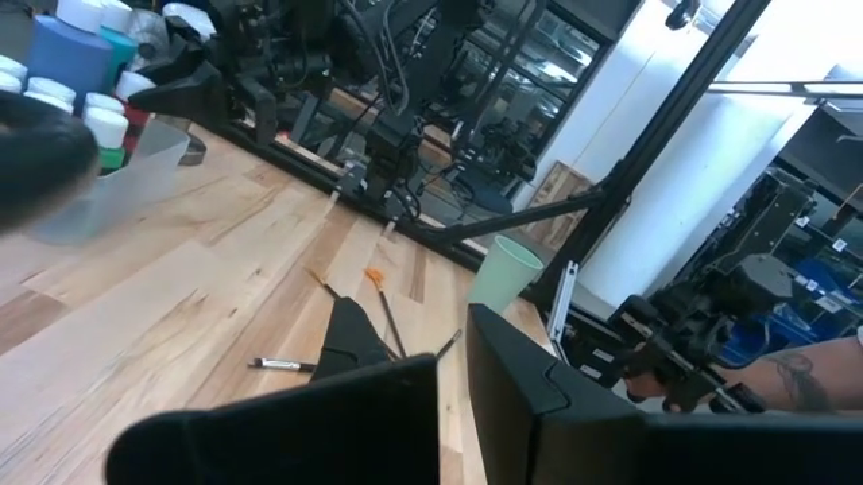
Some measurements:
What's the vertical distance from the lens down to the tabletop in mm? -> 256
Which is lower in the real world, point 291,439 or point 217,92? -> point 217,92
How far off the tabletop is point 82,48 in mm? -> 133
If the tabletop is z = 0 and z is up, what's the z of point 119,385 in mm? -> 0
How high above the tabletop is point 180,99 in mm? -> 121
